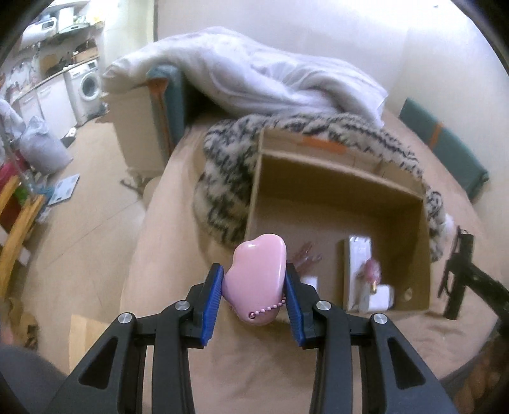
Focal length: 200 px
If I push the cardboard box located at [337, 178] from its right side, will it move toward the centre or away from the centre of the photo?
Toward the centre

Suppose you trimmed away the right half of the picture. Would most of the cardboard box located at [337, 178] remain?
No

